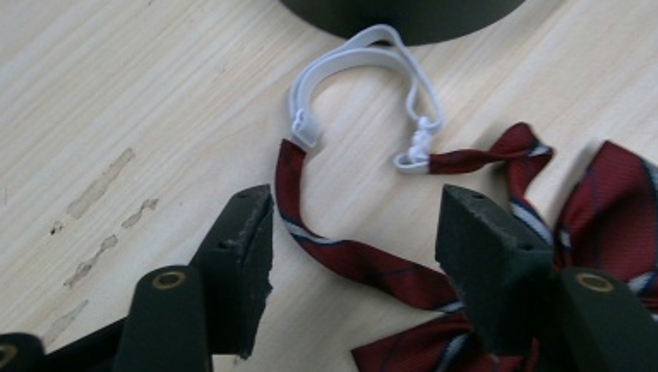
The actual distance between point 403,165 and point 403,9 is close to fifty-nine millimetres.
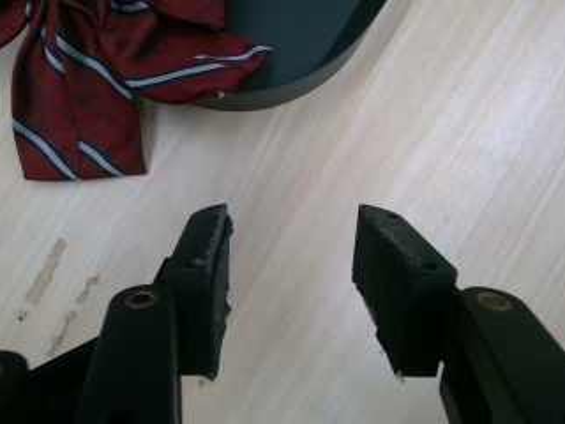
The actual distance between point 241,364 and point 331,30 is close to one hundred eighty millimetres.
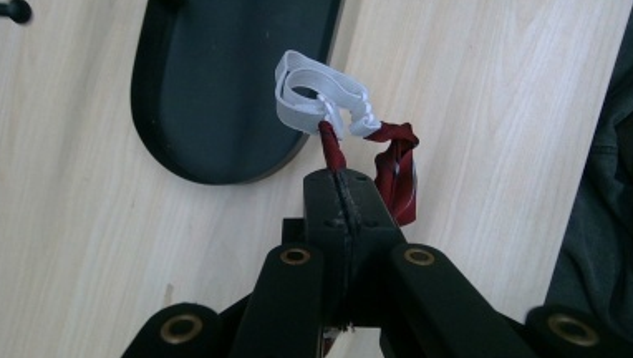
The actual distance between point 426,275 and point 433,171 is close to two hundred twenty-eight millimetres.
